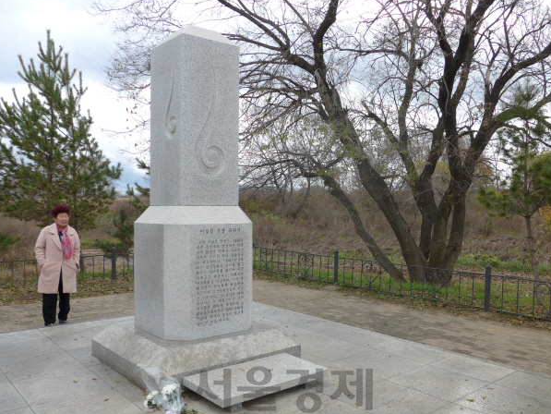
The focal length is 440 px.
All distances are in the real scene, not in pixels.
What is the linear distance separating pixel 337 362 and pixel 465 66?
7529mm

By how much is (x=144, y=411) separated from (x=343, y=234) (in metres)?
19.4

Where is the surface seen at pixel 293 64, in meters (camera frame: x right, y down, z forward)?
(0.43, -3.48, 10.85)

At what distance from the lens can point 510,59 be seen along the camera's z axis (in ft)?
31.2

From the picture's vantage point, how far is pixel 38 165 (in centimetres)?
1257

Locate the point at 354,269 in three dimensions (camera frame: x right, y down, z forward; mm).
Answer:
(2825, 2217, 15767)

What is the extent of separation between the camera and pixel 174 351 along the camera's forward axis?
3.97 m

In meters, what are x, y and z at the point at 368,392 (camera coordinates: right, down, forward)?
(0.83, 1.65, 3.95)

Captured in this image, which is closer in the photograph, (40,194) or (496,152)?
(496,152)

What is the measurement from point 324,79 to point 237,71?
20.3ft

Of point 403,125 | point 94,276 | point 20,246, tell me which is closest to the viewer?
point 403,125

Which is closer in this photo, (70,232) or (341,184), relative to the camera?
(70,232)

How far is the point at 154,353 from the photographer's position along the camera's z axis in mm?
3999

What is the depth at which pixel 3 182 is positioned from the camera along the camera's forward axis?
1237cm

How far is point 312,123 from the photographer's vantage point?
10183 mm

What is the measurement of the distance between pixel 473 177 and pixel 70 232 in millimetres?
8480

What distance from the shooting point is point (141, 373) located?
12.7 ft

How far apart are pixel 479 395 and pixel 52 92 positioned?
1275 centimetres

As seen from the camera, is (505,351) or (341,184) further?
(341,184)

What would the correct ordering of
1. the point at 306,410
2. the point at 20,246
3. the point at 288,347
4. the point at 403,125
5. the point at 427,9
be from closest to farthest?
the point at 306,410
the point at 288,347
the point at 427,9
the point at 403,125
the point at 20,246

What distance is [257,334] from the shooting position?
4.54m

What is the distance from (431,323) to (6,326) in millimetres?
6874

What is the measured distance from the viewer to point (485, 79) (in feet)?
33.2
